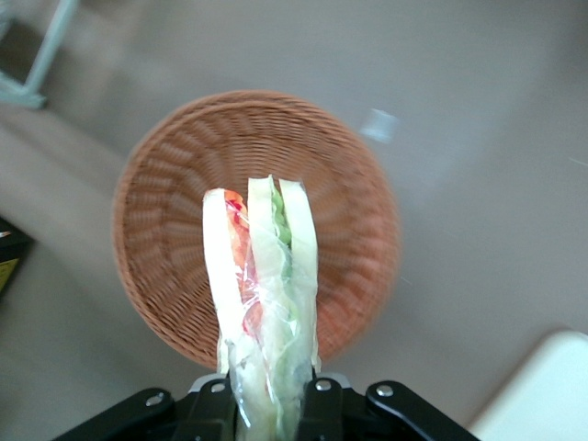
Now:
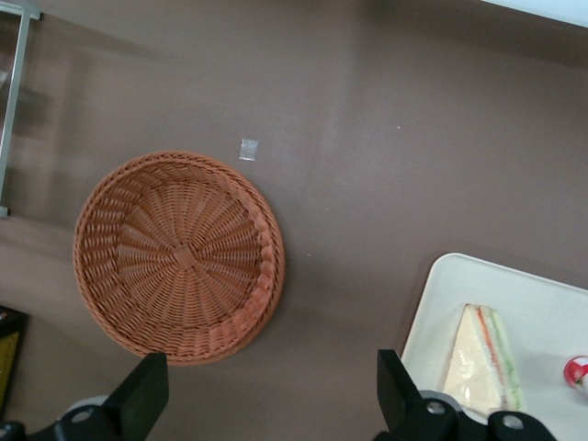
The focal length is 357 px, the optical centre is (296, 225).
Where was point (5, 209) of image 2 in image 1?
[41, 98]
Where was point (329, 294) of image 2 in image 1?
[411, 334]
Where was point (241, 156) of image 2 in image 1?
[364, 129]
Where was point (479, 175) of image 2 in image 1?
out of view
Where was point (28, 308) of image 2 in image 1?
[35, 230]
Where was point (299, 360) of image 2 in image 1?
hidden
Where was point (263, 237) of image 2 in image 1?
[367, 245]
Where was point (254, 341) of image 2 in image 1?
hidden
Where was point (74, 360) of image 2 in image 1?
[76, 311]
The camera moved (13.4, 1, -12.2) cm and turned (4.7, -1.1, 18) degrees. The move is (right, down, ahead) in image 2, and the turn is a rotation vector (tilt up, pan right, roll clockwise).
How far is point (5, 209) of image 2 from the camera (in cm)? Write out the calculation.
Match in image 1: (41, 98)
Lens distortion: small
Corrected for the turn = (41, 98) rotated by (-4.7, 1.1, -18) degrees = (34, 212)
Disparity in x = 34 - 5 = 29 px
Pixels from centre = 34 - 296 = -262 px
Depth = (focal length * move right - pixels from centre * move ahead) / disparity = (357 * 13.4 - (-262) * (-12.2)) / 29 = (4783.8 - 3196.4) / 29 = 1587.4 / 29 = 54.7 cm
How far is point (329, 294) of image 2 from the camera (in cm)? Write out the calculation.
Match in image 1: (411, 334)
Lens distortion: small
Corrected for the turn = (411, 334) rotated by (-4.7, 1.1, -18) degrees = (455, 323)
Disparity in x = 455 - 329 = 126 px
Pixels from centre = 455 - 296 = 159 px
Depth = (focal length * move right - pixels from centre * move ahead) / disparity = (357 * 13.4 - 159 * (-12.2)) / 126 = (4783.8 - (-1939.8)) / 126 = 6723.6 / 126 = 53.4 cm
